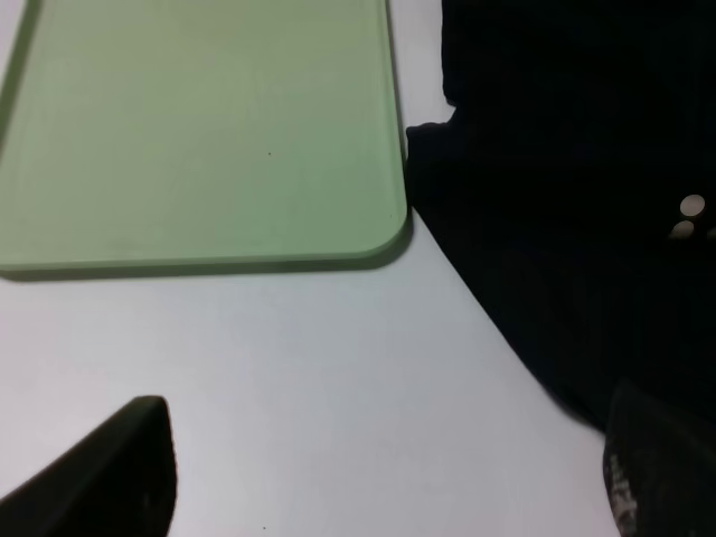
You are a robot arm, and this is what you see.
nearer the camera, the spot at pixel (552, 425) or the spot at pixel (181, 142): the spot at pixel (552, 425)
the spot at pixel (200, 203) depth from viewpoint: 0.437 m
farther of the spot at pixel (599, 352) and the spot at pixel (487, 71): the spot at pixel (487, 71)
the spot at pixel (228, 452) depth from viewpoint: 0.358 m
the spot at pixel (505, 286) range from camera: 0.401 m
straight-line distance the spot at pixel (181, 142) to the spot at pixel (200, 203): 0.053 m
